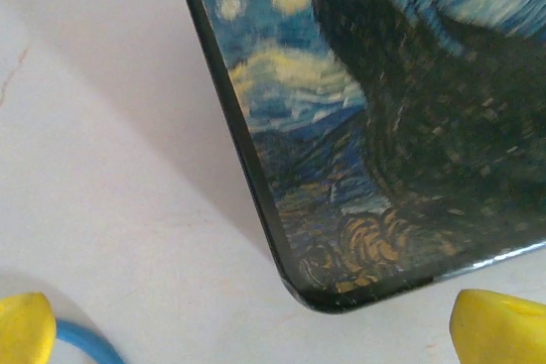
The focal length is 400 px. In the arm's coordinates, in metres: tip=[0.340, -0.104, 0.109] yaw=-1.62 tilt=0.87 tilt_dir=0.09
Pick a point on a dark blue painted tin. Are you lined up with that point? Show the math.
Dark blue painted tin: at (405, 125)
Going straight down, the gripper lands at: (284, 323)
Gap right in the picture ≈ 0.044 m
Gap up in the picture ≈ 0.048 m
Picture right, in the arm's axes = (cos(yaw), sin(yaw)) = (cos(-1.62), sin(-1.62)) = (-0.049, -0.999)
Picture up, in the arm's axes = (-sin(yaw), cos(yaw)) = (0.999, -0.049)
Move = gap right · picture right + gap up · picture up = 0.044 · (-0.049, -0.999) + 0.048 · (0.999, -0.049) = (0.046, -0.046) m
New position = tip + move = (0.340, -0.104) + (0.046, -0.046) = (0.386, -0.150) m
Distance to move = √(0.046² + (-0.046)²) = 0.065 m
Lined up (within 0.02 m)? 0.065 ≥ 0.02, so no
